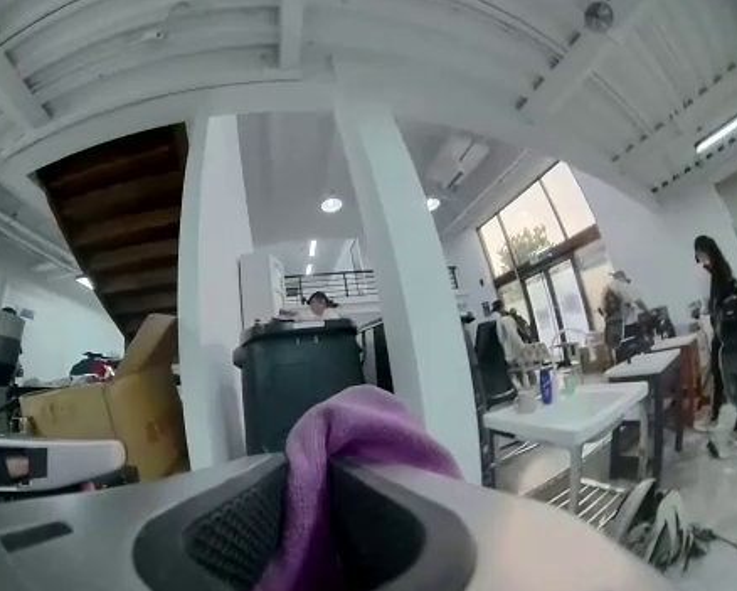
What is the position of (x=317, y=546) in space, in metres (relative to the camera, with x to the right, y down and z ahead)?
(-0.016, 0.105, 0.076)

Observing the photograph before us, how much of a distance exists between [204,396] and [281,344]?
0.373m

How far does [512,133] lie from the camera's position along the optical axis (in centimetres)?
186.9

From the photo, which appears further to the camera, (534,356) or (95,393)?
(534,356)

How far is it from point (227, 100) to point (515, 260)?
20.947ft

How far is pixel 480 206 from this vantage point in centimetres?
643.4

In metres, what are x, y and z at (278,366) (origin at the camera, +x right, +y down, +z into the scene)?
(-0.348, 0.277, 0.928)

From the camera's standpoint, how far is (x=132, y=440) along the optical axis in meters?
0.517

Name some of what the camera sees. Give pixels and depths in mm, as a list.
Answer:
- cloth (320, 531): 80 mm

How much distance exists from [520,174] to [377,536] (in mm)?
6656

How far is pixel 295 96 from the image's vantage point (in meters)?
1.294

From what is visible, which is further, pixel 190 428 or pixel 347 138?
pixel 347 138

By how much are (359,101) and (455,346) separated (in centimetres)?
126.2

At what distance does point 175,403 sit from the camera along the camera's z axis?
0.893 m

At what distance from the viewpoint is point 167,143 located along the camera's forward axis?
1289 millimetres

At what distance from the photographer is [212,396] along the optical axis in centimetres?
86.1

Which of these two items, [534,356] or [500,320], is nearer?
[500,320]

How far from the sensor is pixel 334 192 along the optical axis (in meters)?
4.144
